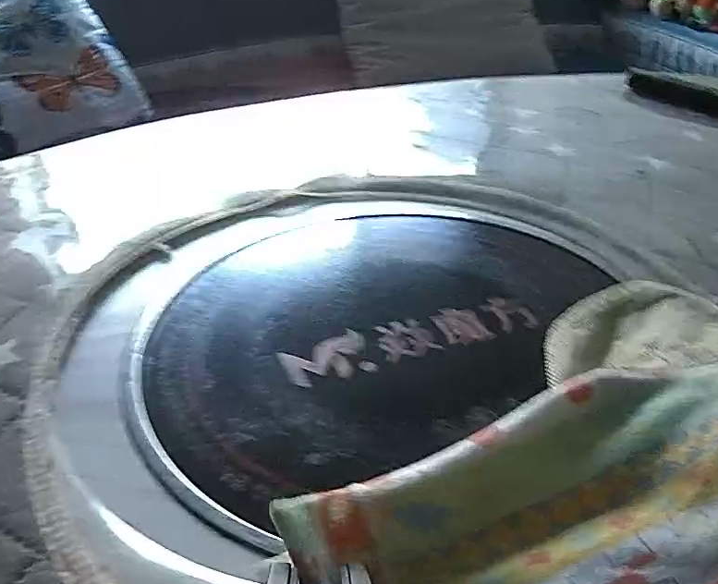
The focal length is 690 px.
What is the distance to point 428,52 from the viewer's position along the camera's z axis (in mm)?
1799

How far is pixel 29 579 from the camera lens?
177 mm

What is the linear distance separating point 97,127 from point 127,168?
1.097 meters

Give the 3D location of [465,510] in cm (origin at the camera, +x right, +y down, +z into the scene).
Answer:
(2.9, 5.9, 17.9)

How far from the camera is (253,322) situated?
0.297m

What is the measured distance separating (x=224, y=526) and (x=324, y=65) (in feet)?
5.906

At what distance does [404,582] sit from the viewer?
0.532 feet

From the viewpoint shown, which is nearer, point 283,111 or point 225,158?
point 225,158

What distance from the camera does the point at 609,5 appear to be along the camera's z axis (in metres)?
2.011

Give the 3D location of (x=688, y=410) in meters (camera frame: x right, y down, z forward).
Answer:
(0.107, 0.034, 0.202)

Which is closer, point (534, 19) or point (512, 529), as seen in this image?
point (512, 529)

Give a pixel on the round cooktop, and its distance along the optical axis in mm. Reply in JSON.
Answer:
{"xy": [349, 366], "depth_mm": 270}

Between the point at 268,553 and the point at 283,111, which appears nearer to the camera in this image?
the point at 268,553

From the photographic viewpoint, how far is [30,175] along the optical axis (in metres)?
0.460

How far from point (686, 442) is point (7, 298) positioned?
0.307 metres

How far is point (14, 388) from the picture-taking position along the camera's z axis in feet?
0.835

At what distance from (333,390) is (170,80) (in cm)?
165.0

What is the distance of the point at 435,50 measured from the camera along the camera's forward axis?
180.2cm
